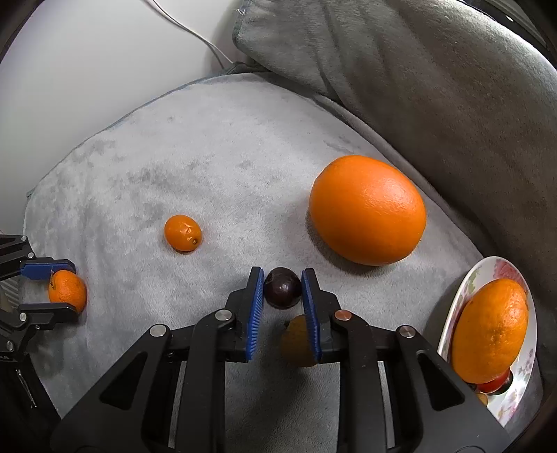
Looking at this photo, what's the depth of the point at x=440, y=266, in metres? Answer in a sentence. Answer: In this image, the depth of the point at x=440, y=266 is roughly 0.137 m.
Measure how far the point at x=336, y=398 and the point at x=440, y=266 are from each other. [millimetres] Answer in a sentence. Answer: The 3D distance between the point at x=336, y=398 and the point at x=440, y=266 comes to 128 mm.
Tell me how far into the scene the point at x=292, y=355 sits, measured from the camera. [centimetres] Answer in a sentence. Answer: Measured from the camera, the point at x=292, y=355 is 9.4 cm away.
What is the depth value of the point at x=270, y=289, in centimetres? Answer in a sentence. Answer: The point at x=270, y=289 has a depth from the camera of 11.5 cm.
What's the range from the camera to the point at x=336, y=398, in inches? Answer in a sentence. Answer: The camera is separated from the point at x=336, y=398 by 3.6 in.
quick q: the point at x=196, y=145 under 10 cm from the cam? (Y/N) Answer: N
